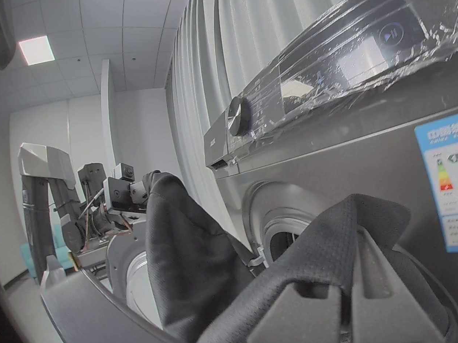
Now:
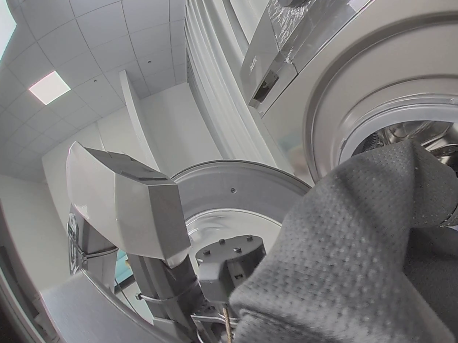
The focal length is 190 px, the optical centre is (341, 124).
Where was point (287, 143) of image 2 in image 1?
[231, 208]
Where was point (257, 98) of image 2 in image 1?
[213, 166]
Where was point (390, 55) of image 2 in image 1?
[292, 194]
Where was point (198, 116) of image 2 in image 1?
[167, 127]
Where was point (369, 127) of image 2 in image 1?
[282, 227]
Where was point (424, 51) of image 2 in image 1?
[309, 202]
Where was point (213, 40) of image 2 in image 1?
[197, 66]
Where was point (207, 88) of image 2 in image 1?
[180, 107]
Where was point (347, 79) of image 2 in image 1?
[270, 192]
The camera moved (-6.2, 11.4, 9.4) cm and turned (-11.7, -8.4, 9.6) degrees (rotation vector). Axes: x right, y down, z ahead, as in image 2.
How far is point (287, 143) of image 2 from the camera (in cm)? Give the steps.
Same point in image 1: (231, 208)
Lens distortion: too large to triangulate
Depth by eye ≈ 37.2 cm
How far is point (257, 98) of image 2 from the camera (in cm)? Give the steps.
Same point in image 1: (213, 166)
Lens distortion: too large to triangulate
Depth by eye ≈ 37.1 cm
